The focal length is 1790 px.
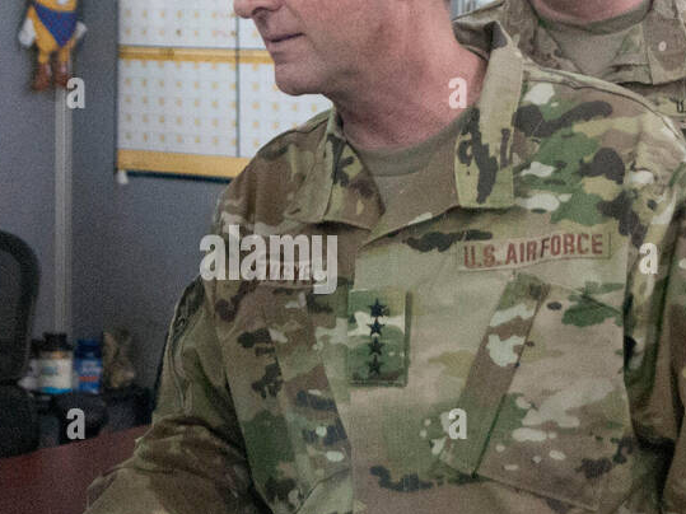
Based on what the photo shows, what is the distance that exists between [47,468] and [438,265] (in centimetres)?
149

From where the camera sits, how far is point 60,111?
4.64 meters

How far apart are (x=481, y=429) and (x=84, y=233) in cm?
313

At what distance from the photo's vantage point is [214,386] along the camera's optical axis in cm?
177

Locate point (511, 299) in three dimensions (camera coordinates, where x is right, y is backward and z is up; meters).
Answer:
(0.15, -1.66, -0.04)

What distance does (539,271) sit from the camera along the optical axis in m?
1.66

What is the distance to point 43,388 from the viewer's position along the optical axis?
4344mm

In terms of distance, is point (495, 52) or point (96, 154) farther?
point (96, 154)

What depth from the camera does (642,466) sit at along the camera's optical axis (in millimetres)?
1657

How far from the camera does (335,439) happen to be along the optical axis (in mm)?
1681

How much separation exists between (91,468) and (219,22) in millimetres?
1554

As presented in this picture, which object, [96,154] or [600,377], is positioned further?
[96,154]

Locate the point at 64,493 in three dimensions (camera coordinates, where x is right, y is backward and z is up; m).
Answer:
(-0.45, -2.84, -0.38)

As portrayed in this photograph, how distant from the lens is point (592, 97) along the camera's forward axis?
173 cm

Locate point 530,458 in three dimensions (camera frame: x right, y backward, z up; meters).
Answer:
(0.17, -1.63, -0.18)

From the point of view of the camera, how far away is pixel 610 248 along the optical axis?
5.39 feet

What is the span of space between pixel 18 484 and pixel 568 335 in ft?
4.90

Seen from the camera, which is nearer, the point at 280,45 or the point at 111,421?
the point at 280,45

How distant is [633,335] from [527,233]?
0.14m

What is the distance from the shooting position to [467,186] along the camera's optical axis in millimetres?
1677

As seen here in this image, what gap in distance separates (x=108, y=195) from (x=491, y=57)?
294 cm
